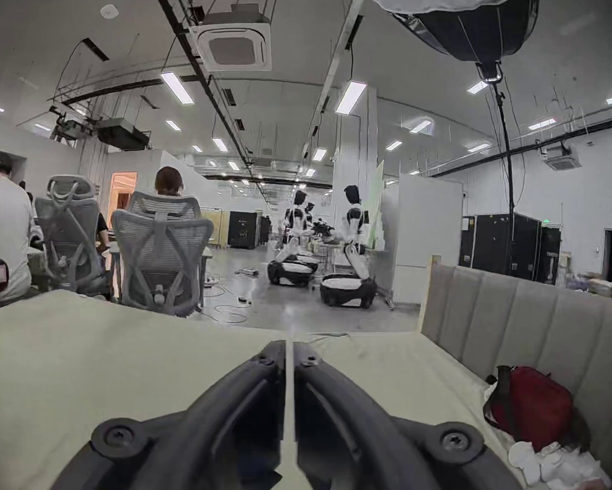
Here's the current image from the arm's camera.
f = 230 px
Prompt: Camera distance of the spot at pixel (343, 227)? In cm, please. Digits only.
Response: 287

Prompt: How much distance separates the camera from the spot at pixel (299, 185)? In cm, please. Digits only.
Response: 740

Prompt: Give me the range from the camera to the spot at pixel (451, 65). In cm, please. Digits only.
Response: 355

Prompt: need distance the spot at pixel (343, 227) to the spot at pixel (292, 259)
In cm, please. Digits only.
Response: 148

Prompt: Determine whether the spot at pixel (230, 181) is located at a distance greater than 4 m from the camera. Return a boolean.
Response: true

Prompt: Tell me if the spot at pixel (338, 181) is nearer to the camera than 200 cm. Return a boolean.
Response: false

